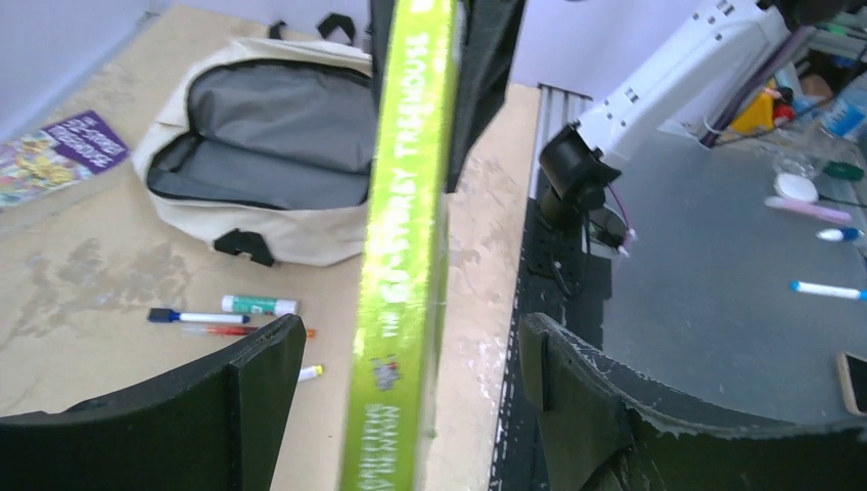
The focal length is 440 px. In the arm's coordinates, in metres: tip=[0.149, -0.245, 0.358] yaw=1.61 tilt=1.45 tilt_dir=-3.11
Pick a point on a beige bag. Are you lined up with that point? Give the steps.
Beige bag: at (298, 239)
Spot straight below the gripper: (417, 324)
Offset right in the picture ≈ -0.133 m
Offset up in the picture ≈ 0.245 m
Picture right, in the arm's axes = (cos(yaw), sin(yaw)) = (cos(1.61), sin(1.61)) = (-0.039, 0.999)
Picture up, in the arm's axes = (-sin(yaw), cos(yaw)) = (-0.999, -0.039)
Move = offset right × picture right + offset up × picture up = -0.133 × (-0.039, 0.999) + 0.245 × (-0.999, -0.039) = (-0.240, -0.142) m
Target = tip + move = (0.149, -0.245) + (-0.240, -0.142) = (-0.091, -0.387) m
Distance to move = √((-0.240)² + (-0.142)²) = 0.279 m
Lined up (within 0.02 m)? 0.279 ≥ 0.02, so no
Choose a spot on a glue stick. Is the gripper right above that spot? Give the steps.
Glue stick: at (259, 304)
Spot straight below the gripper: (417, 324)
Offset right in the picture ≈ -0.165 m
Offset up in the picture ≈ 0.169 m
Picture right, in the arm's axes = (cos(yaw), sin(yaw)) = (cos(1.61), sin(1.61)) = (-0.039, 0.999)
Picture up, in the arm's axes = (-sin(yaw), cos(yaw)) = (-0.999, -0.039)
Move = offset right × picture right + offset up × picture up = -0.165 × (-0.039, 0.999) + 0.169 × (-0.999, -0.039) = (-0.162, -0.171) m
Target = tip + move = (0.149, -0.245) + (-0.162, -0.171) = (-0.013, -0.416) m
Distance to move = √((-0.162)² + (-0.171)²) = 0.236 m
Lined up (within 0.02 m)? 0.236 ≥ 0.02, so no
